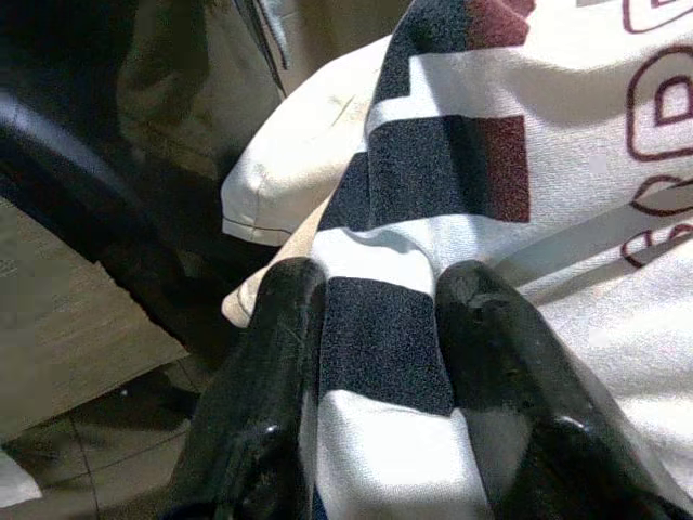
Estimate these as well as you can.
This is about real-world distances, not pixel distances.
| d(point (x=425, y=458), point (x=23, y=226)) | 188 mm. |
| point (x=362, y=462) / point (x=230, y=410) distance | 31 mm. |
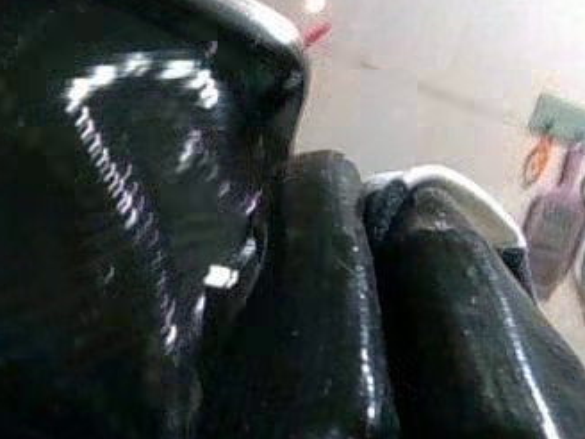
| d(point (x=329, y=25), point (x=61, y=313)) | 517 mm. |
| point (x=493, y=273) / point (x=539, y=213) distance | 931 mm. |
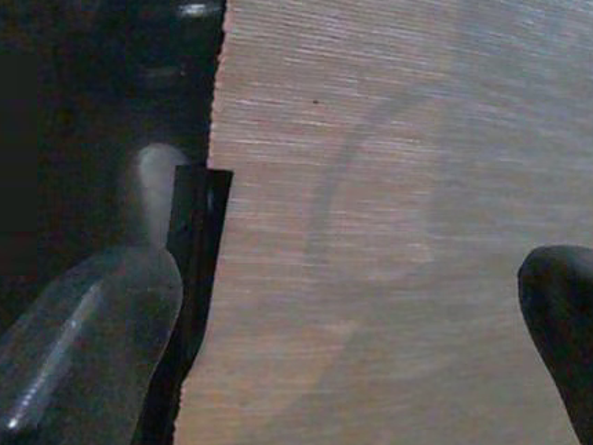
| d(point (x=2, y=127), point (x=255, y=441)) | 181 mm. |
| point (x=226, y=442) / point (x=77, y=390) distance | 211 mm. |
